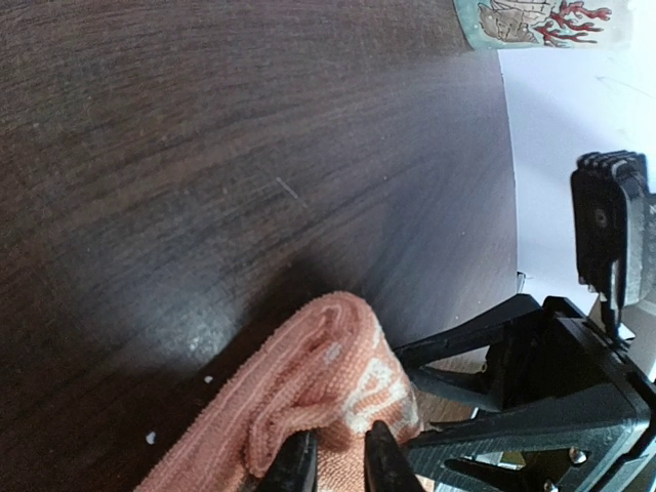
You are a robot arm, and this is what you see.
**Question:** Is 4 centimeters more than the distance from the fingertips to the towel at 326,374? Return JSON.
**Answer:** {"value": true}

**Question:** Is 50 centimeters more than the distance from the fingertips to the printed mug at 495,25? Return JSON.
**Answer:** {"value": true}

